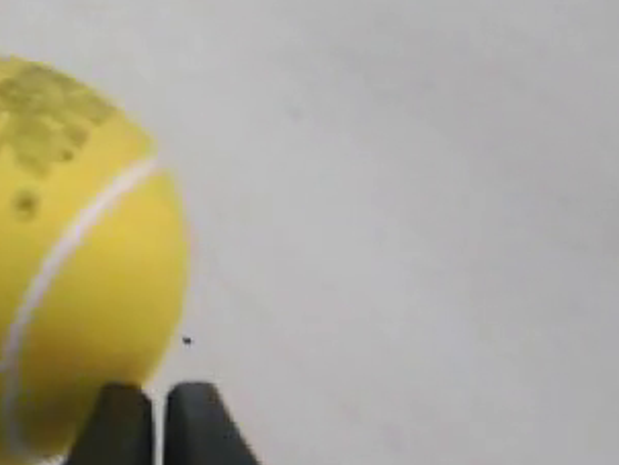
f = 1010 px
<question>Judge whether pixel <345, 334> lies more than 0.6 m away from the camera.
a. Yes
b. No</question>
<answer>b.</answer>
<question>Give me the range from the camera to pixel <324, 277>.
a. 0.190 m
b. 0.048 m
c. 0.095 m
d. 0.379 m</question>
<answer>d.</answer>
<question>Which is the more faraway one, pixel <85, 1> or pixel <345, 193>?
a. pixel <345, 193>
b. pixel <85, 1></question>
<answer>b.</answer>
<question>Measure how much further back pixel <544, 134> is relative to pixel <423, 300>.
a. 0.165 m
b. 0.354 m
c. 0.036 m
d. 0.077 m</question>
<answer>d.</answer>
